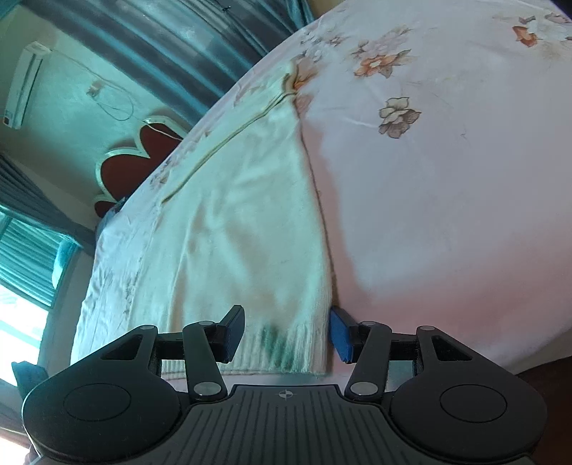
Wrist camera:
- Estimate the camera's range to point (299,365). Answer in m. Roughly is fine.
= 0.15
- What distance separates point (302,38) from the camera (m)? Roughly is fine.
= 0.54
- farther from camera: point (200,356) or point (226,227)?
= point (226,227)
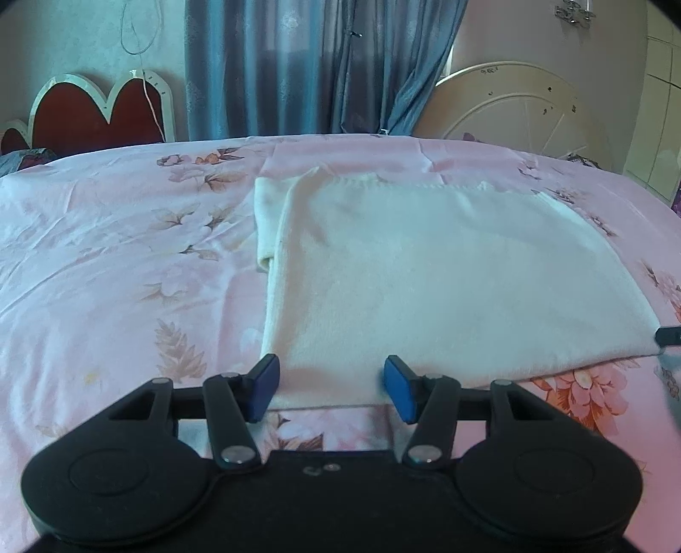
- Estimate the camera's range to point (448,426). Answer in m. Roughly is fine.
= 0.07
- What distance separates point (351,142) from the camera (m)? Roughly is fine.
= 0.48
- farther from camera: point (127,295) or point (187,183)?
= point (187,183)
